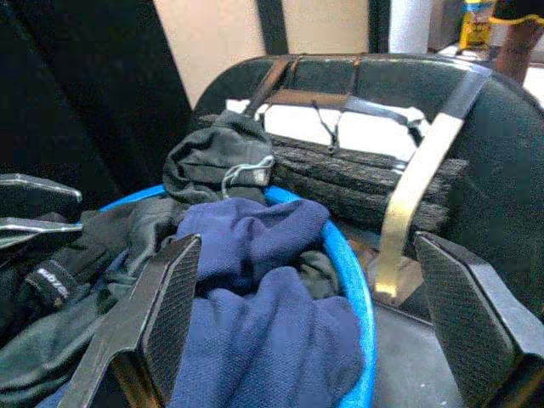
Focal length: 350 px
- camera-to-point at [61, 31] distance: 0.358 metres
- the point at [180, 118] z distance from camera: 0.468 metres
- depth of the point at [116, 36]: 0.386 metres
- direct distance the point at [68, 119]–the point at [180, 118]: 0.133 metres
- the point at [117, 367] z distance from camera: 0.064 metres
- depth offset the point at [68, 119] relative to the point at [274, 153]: 0.093 metres
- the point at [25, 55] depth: 0.350 metres
